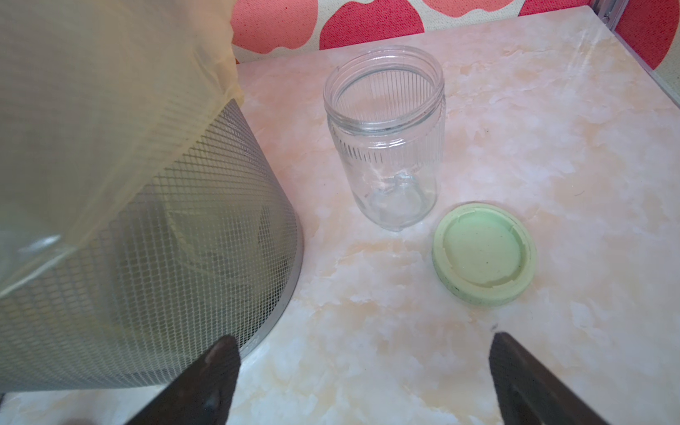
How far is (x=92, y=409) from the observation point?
0.837ft

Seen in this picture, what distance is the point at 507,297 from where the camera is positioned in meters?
0.207

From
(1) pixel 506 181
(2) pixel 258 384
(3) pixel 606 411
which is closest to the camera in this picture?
(3) pixel 606 411

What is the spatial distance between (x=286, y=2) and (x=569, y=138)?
1.464 ft

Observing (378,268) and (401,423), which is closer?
(401,423)

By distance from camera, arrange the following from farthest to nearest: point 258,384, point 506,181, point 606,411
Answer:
1. point 506,181
2. point 258,384
3. point 606,411

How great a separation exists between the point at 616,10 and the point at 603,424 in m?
0.595

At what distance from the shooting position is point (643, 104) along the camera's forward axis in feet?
0.876

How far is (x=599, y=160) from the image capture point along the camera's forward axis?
24.9 centimetres

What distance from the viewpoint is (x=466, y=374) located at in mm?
199

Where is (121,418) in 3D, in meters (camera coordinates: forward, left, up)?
(0.245, 0.170, -0.150)

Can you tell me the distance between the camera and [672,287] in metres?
0.189

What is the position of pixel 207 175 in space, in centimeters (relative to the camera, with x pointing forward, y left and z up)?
(15.7, 7.1, 1.9)

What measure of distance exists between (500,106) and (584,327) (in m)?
0.227

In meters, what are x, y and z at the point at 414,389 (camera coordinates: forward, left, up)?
(0.202, -0.054, -0.116)

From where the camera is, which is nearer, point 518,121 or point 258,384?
point 258,384

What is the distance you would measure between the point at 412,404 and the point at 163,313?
16.7 centimetres

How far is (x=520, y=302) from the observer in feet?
0.691

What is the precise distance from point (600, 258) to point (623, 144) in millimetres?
127

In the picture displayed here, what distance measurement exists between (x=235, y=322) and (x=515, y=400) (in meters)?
0.183

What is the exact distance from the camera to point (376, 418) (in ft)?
0.659

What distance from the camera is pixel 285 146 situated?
362 millimetres

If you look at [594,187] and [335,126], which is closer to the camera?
[335,126]
